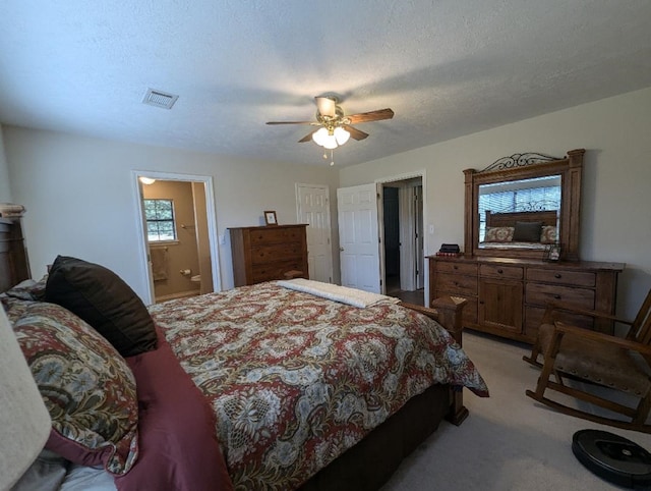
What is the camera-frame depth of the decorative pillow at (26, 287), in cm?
121.7
